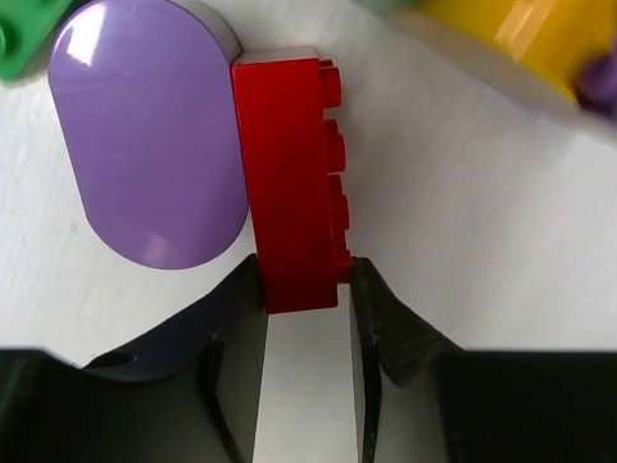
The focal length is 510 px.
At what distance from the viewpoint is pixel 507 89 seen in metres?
0.133

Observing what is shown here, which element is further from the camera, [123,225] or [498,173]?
[498,173]

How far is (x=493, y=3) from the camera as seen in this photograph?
0.083 m

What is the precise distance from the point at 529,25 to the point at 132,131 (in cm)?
8.1

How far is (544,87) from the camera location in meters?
0.094

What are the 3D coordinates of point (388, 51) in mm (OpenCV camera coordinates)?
(23, -51, 141)

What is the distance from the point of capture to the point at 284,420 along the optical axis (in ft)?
0.631

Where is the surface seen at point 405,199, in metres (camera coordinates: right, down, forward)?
(0.031, -0.010, 0.159)

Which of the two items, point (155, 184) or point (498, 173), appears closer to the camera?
point (155, 184)

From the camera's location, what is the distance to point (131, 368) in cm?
6.9

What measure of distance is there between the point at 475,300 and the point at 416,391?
0.461ft

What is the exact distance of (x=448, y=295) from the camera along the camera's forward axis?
0.174m

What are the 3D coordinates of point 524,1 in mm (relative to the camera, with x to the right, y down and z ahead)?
(36, -38, 81)

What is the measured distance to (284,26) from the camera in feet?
0.449

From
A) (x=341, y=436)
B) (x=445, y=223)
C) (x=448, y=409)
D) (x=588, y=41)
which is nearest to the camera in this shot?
(x=448, y=409)

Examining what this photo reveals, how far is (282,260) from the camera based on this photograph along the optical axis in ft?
0.420

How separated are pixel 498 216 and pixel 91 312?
13.8 centimetres

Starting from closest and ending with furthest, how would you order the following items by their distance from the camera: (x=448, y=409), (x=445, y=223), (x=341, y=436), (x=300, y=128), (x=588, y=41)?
(x=448, y=409), (x=588, y=41), (x=300, y=128), (x=445, y=223), (x=341, y=436)

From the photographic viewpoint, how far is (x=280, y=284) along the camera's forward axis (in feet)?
0.430

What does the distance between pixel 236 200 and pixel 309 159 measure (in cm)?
2.0

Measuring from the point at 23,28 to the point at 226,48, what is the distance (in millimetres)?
43

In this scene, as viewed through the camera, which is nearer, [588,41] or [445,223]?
[588,41]

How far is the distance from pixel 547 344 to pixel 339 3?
5.55 inches
